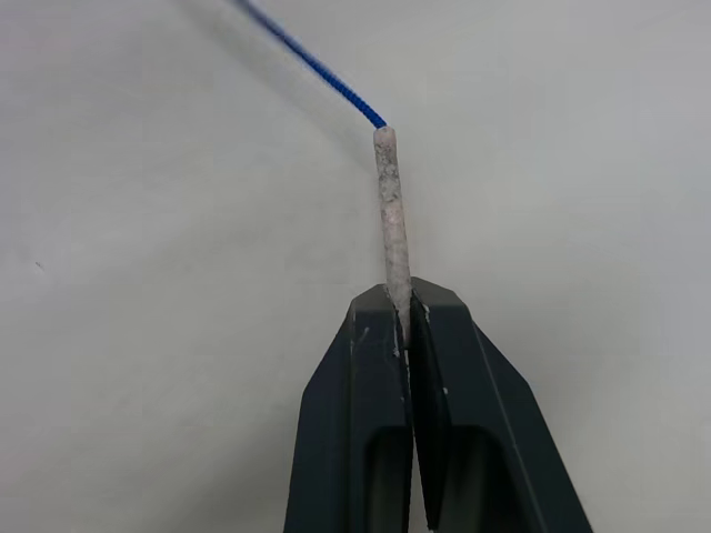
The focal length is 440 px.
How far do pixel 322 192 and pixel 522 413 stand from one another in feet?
0.23

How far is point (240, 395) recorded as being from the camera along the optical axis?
0.310ft

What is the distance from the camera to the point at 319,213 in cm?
10.8

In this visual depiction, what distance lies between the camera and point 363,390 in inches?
2.43

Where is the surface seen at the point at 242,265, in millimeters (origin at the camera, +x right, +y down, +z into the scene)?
(-27, 1, 103)

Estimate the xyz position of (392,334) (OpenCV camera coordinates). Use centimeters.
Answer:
(0.6, 1.2, 7.0)

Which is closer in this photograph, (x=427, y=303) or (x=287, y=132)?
(x=427, y=303)

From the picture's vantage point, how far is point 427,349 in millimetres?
70

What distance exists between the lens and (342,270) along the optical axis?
0.346 ft

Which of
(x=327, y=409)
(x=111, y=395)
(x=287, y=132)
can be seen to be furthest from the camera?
(x=287, y=132)

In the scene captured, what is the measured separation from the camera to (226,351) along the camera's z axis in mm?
97

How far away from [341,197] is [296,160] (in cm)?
1.5

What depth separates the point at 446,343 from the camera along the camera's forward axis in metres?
0.07

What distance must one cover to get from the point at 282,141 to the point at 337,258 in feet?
0.11

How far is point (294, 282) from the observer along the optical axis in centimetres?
10.3

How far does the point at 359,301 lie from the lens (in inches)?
3.14

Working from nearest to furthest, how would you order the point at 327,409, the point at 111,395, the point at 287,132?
1. the point at 327,409
2. the point at 111,395
3. the point at 287,132

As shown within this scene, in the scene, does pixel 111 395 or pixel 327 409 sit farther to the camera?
pixel 111 395

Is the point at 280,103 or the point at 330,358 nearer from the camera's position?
the point at 330,358

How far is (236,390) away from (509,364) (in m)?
0.06

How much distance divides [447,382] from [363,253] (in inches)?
1.93

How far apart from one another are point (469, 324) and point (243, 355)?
0.05 metres

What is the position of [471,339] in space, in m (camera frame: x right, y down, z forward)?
(0.019, 0.012, 0.070)
